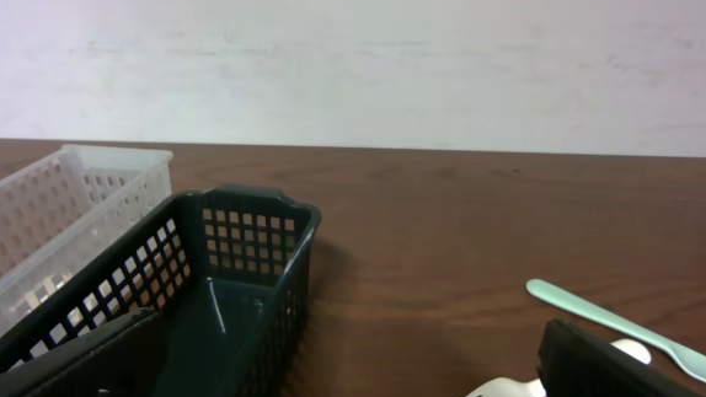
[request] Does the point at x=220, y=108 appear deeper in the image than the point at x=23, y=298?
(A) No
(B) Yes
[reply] B
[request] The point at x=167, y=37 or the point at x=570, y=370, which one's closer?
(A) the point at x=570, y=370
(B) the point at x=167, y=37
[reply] A
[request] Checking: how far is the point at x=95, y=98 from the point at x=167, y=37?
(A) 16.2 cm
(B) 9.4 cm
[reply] A
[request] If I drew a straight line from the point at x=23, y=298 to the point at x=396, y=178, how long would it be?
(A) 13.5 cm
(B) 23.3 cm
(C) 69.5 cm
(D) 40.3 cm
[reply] D
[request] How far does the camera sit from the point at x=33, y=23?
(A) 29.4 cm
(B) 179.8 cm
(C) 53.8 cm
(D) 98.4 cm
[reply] C
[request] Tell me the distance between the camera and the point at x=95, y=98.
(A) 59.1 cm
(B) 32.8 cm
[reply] A
